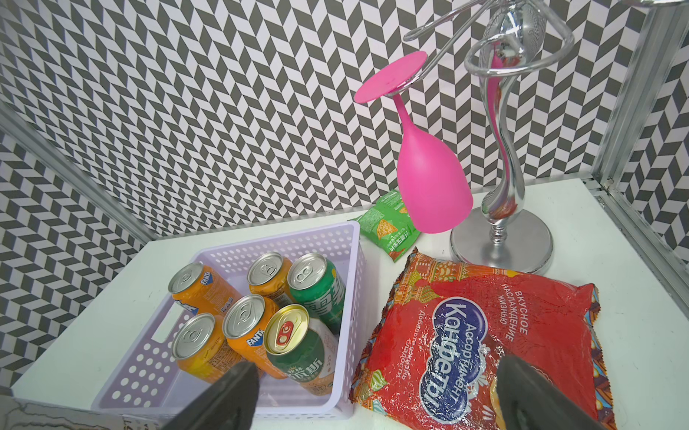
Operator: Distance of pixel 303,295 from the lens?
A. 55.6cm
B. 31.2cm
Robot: B
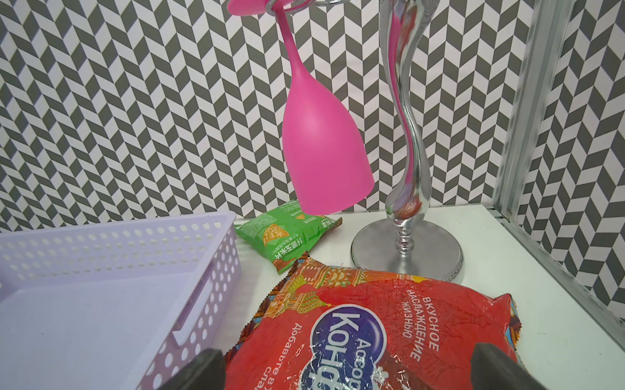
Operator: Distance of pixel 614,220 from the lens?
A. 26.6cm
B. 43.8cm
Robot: A
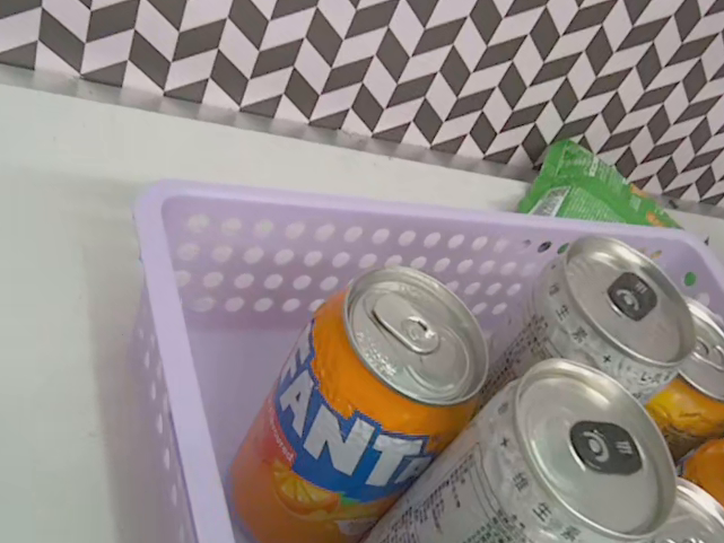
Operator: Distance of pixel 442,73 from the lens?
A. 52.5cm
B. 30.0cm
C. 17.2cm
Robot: A
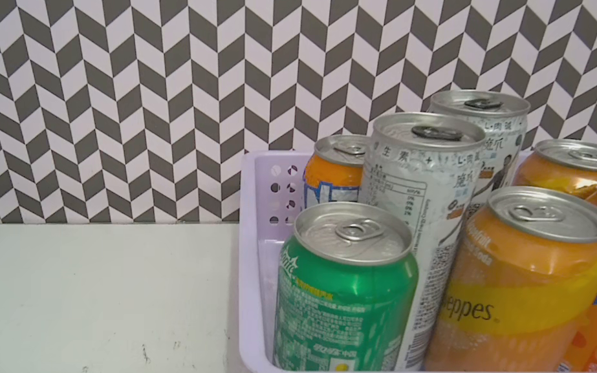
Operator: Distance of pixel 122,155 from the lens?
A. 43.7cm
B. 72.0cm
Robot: A
